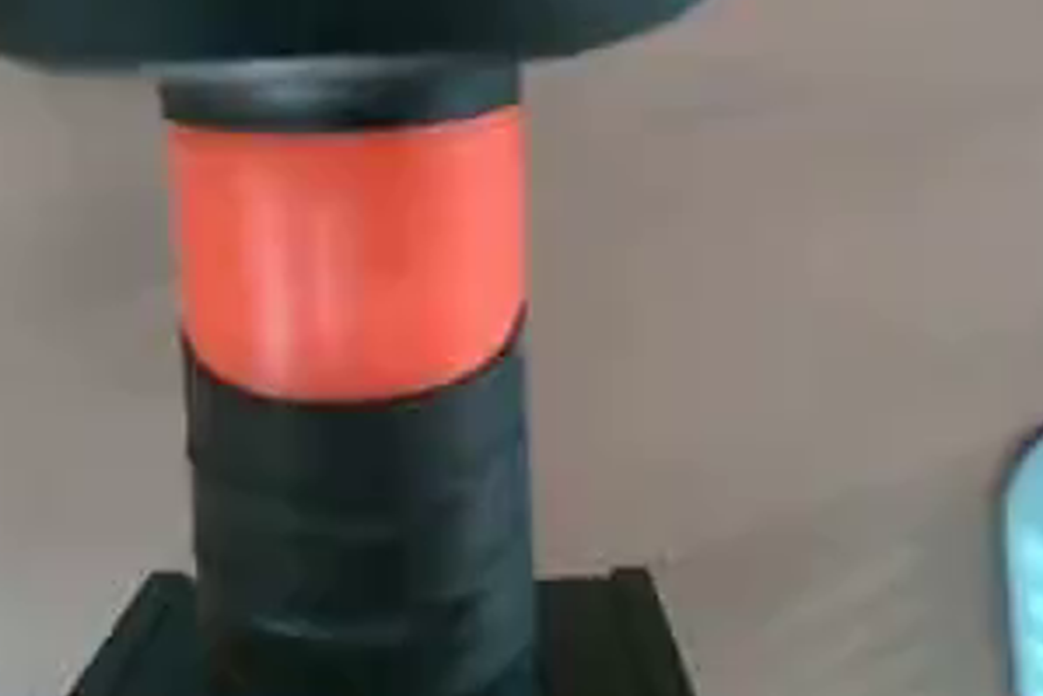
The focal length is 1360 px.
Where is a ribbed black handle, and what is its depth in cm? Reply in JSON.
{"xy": [362, 529], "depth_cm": 9.8}
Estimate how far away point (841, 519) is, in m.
0.41
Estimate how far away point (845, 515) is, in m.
0.41
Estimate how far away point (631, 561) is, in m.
0.40
